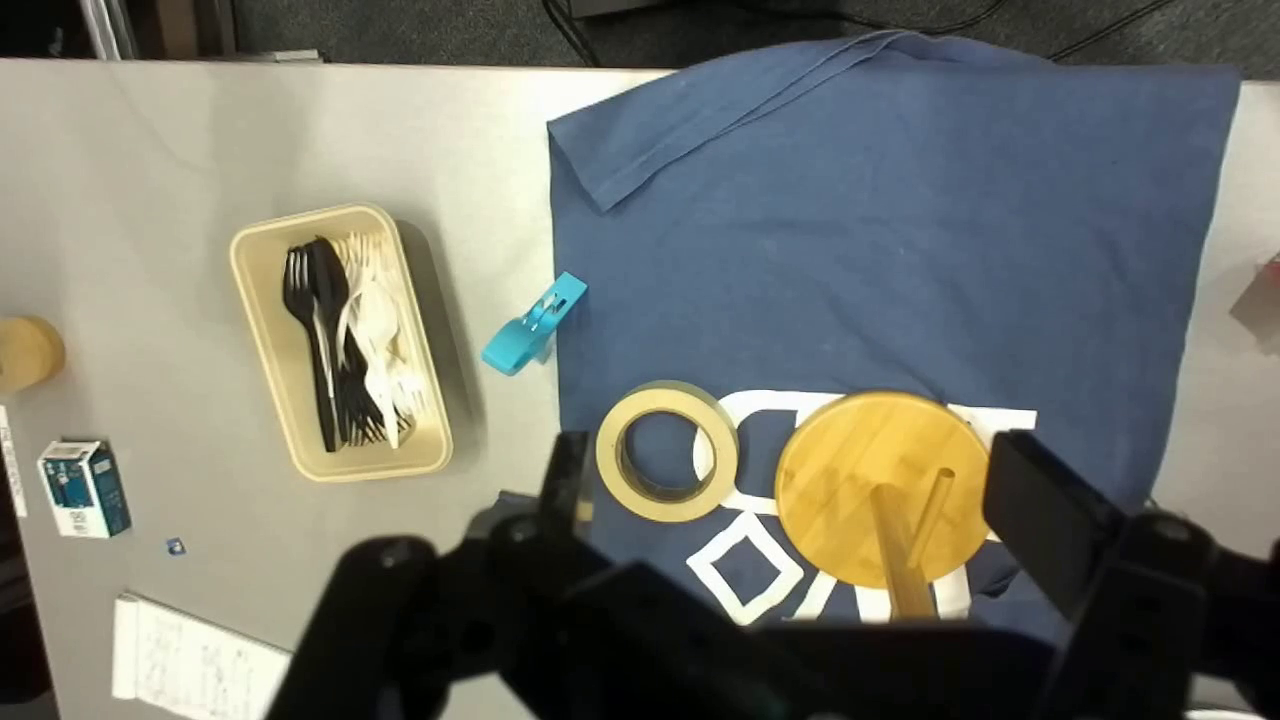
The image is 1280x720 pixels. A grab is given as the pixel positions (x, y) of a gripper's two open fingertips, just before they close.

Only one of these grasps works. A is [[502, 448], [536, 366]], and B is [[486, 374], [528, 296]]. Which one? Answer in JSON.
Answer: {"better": "B", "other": "finger_hits_object"}

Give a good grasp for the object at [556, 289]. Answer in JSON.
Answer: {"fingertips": [[484, 320], [553, 354]]}

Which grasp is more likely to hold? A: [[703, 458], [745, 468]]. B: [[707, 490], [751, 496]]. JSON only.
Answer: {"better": "A", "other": "finger_hits_object"}

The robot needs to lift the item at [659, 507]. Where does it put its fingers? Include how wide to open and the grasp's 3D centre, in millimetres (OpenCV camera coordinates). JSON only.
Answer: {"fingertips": [[699, 459], [746, 481]], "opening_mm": 42, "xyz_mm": [65, 88, 594]}

